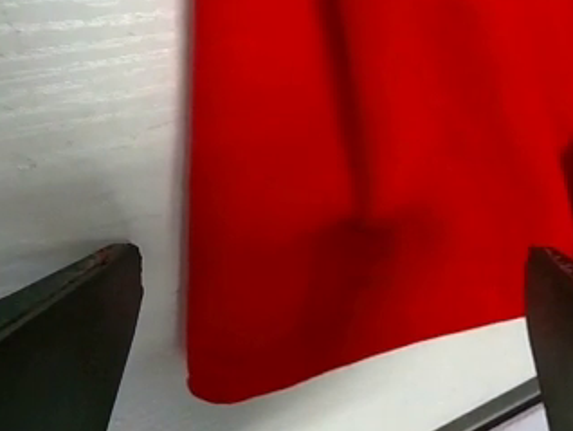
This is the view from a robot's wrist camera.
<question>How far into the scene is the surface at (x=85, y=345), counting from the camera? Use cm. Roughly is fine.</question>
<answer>Depth: 13cm.</answer>
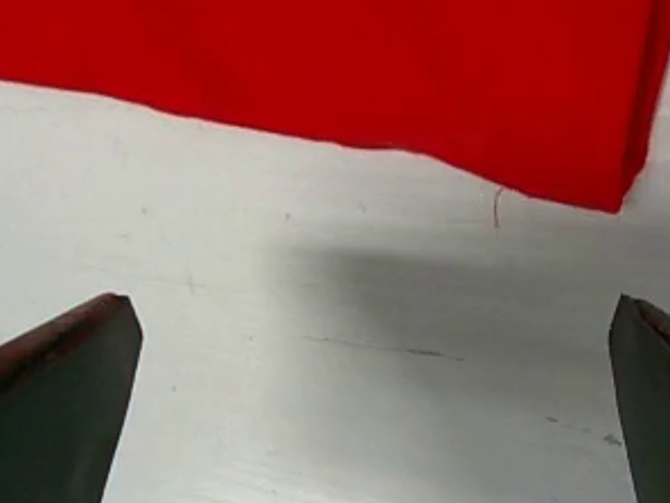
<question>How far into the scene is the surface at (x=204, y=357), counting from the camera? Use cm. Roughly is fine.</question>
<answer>Depth: 22cm.</answer>
